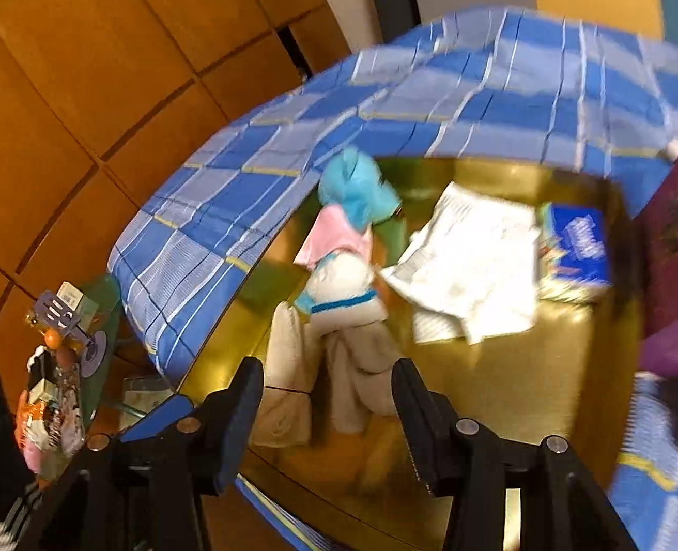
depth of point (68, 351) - 0.40 meters
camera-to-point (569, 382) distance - 0.15 meters
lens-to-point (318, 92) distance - 0.65 meters
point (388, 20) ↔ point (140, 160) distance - 0.94 meters
